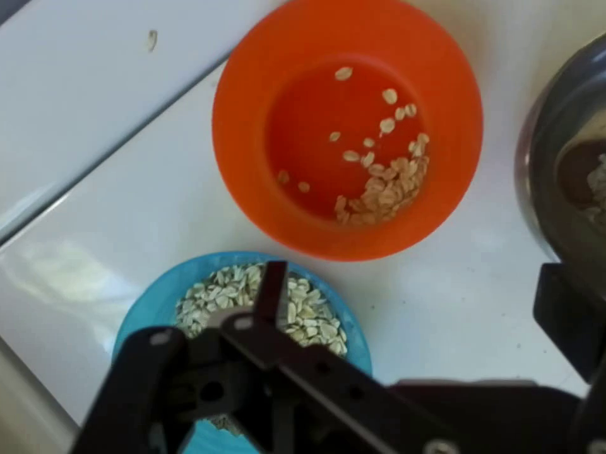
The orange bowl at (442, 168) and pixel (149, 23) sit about 6.7 inches from each other.
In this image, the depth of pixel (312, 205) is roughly 9.7 inches.
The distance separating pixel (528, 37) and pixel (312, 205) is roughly 5.7 inches.
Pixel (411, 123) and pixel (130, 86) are 5.9 inches apart.
